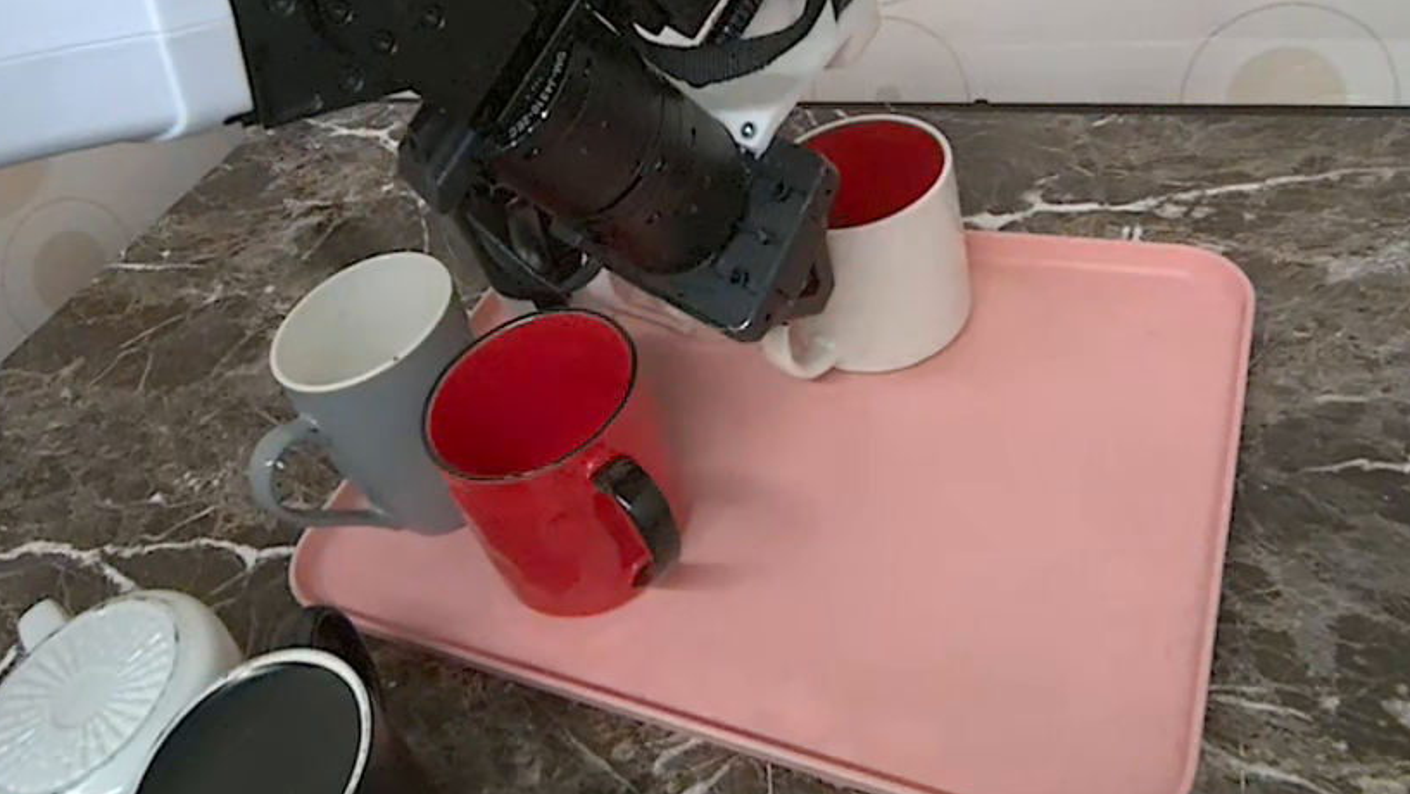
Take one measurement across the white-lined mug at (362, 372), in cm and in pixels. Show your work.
True size ≈ 9.7 cm
Endpoints: (356, 489), (369, 258)
Size in pixels = √((369 − 356)² + (489 − 258)²) = 231 px
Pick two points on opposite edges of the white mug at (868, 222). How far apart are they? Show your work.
True size ≈ 10.9 cm
Endpoints: (868, 118), (868, 373)
Size in pixels = 373 − 118 = 255 px
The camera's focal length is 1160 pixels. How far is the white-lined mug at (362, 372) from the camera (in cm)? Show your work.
Depth = focal length × true size / size in pixels = 1160 × 9.7 / 231 = 48.7 cm
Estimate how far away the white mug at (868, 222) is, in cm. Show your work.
Depth = focal length × true size / size in pixels = 1160 × 10.9 / 255 = 49.6 cm
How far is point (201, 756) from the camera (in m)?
0.35
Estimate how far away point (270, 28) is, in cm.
27.2
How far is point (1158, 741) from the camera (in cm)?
36.9
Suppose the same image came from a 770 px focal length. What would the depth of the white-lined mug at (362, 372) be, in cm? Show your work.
Depth = focal length × true size / size in pixels = 770 × 9.7 / 231 = 32.3 cm
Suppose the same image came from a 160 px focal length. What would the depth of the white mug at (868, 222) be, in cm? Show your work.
Depth = focal length × true size / size in pixels = 160 × 10.9 / 255 = 6.8 cm
